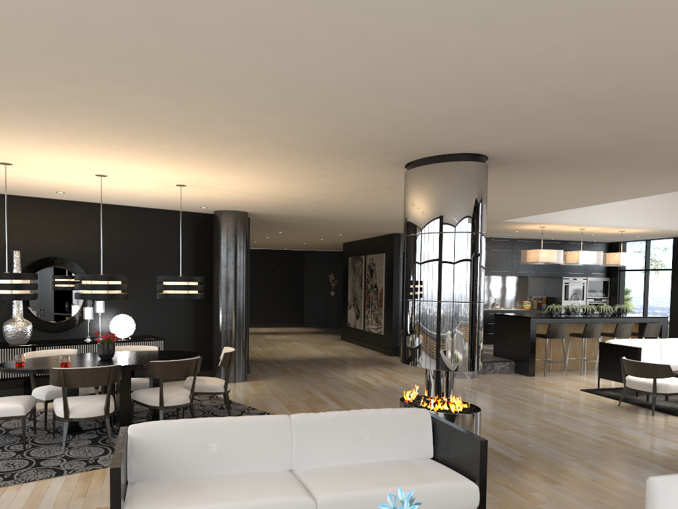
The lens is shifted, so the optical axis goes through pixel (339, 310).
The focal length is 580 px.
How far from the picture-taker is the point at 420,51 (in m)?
2.76

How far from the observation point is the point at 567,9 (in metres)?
2.32

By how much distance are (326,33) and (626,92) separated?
1826 millimetres

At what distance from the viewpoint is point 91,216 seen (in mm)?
8480

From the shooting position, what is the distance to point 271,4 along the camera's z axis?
232cm

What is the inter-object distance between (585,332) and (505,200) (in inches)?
168

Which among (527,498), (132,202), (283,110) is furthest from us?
(132,202)

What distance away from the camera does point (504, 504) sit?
4.38 metres

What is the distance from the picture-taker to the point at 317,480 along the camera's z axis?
335 cm

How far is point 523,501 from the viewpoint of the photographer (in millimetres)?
4443

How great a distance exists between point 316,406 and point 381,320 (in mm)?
6103

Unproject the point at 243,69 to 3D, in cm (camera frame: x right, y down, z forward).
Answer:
(-49, -125, 304)

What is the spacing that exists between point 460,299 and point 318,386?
4.63 metres

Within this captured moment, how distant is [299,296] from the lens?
2076 centimetres

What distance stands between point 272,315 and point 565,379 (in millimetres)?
12102

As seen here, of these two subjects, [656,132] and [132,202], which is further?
[132,202]

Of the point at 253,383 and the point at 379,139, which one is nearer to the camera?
the point at 379,139

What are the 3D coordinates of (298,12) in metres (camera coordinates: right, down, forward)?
(-0.17, -1.21, 2.39)

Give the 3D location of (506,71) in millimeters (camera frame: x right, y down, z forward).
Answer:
(861, -1228, 3010)

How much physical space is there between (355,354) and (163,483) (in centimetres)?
1012

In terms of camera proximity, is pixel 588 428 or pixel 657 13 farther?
pixel 588 428

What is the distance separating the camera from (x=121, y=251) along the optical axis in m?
8.78

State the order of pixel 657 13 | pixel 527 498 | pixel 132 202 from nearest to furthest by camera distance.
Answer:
pixel 657 13 → pixel 527 498 → pixel 132 202
